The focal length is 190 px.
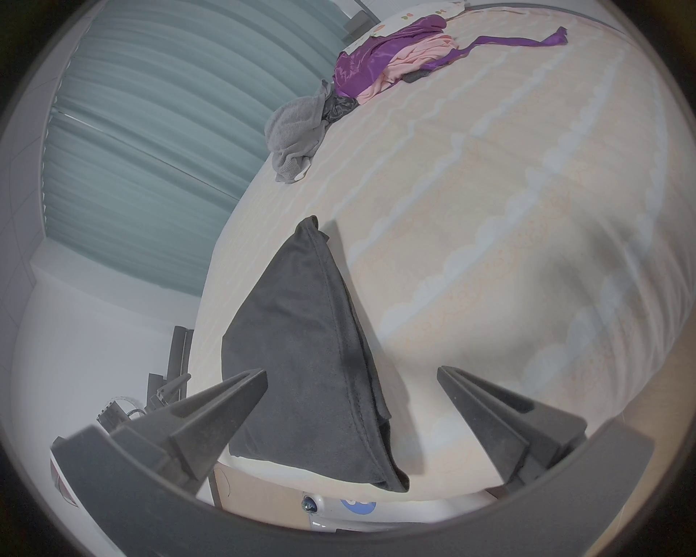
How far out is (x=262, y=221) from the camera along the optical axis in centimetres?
44.3

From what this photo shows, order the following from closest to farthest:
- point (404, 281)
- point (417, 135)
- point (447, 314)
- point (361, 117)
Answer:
point (447, 314)
point (404, 281)
point (417, 135)
point (361, 117)

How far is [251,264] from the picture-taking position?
390mm

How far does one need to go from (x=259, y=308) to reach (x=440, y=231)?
222 millimetres

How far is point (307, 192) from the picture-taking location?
307mm

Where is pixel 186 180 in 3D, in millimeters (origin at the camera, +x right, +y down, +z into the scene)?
(-1346, -824, 1155)

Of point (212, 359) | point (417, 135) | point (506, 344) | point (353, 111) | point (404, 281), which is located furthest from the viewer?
point (212, 359)

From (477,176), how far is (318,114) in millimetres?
431

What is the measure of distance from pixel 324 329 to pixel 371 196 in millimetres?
139

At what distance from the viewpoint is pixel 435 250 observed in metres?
0.12

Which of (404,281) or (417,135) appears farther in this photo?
(417,135)

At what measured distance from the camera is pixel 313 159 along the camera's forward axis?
0.36 metres

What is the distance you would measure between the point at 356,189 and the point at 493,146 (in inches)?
5.81

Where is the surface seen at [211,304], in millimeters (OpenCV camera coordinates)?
(-522, 99, 625)

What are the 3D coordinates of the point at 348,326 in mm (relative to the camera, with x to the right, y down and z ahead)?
(1, 35, 138)

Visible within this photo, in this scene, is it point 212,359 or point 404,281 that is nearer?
point 404,281

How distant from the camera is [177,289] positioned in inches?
76.95

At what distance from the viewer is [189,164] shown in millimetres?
1073

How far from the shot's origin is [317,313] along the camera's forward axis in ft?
0.53

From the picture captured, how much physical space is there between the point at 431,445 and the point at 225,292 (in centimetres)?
59.0

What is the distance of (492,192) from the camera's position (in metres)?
0.10

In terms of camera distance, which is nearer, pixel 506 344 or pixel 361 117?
pixel 506 344

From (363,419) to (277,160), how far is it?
17.57 inches
